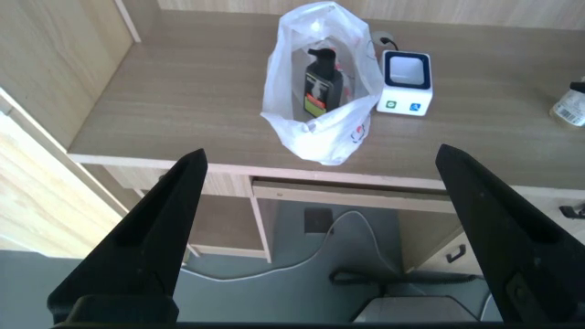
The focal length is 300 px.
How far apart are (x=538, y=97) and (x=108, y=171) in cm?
86.0

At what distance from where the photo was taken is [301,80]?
2.013 ft

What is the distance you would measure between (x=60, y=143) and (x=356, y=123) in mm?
486

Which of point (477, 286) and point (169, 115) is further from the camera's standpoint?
point (477, 286)

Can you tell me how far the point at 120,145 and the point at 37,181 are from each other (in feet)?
0.711

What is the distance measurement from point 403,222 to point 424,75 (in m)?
0.701

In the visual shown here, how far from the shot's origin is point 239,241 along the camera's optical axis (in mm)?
1041

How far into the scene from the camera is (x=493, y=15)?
2.334 ft

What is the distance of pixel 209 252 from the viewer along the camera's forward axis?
111.4 centimetres

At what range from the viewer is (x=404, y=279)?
1060mm

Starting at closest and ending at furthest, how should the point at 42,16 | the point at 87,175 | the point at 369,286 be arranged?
the point at 42,16
the point at 87,175
the point at 369,286

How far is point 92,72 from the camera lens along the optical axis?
574 millimetres

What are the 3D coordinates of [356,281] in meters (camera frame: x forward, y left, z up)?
(1.058, -0.230, -0.376)

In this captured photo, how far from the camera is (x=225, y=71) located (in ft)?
2.103

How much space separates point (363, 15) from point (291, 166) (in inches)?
18.43

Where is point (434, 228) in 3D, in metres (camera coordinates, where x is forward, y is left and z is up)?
(0.861, -0.406, -0.158)

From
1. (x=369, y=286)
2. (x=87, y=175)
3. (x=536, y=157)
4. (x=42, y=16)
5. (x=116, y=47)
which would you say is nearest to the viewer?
(x=42, y=16)

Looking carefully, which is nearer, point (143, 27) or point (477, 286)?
point (143, 27)

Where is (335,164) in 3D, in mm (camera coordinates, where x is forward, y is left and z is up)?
(497, -74, 12)

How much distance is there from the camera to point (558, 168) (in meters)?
0.512

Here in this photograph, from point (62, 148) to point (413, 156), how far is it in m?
0.597

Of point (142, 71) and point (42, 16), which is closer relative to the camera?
point (42, 16)

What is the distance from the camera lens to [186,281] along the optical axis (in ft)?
3.536
